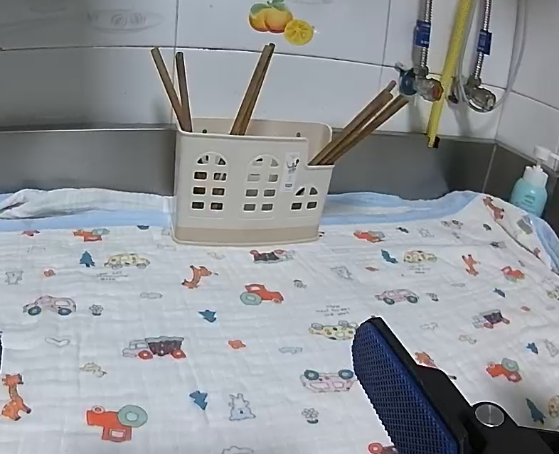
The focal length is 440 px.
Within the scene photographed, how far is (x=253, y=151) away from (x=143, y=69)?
0.656ft

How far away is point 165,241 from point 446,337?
1.148ft

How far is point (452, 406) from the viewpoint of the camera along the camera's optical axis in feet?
0.255

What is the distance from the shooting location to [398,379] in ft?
0.295

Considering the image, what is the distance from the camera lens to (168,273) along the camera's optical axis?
46.6 centimetres

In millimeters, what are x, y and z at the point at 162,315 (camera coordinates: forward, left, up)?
(407, 110, -87)

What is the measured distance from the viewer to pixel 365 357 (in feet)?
0.348

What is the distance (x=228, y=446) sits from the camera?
294mm

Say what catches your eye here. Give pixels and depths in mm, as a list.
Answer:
- cloth [172, 378]: 342 mm
- holder [247, 186]: 511 mm

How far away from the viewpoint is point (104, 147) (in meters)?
0.538

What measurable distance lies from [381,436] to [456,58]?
62.5 centimetres

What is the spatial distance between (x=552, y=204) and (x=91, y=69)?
2.586ft

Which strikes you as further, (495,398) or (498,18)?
(498,18)

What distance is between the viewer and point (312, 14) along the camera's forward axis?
58.4 cm

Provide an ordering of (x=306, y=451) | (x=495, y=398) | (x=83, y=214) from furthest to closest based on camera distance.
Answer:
(x=83, y=214) > (x=495, y=398) > (x=306, y=451)

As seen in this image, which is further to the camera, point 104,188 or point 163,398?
point 104,188

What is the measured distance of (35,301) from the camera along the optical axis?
0.381 metres

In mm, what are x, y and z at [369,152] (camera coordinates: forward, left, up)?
(705, -151, 119)
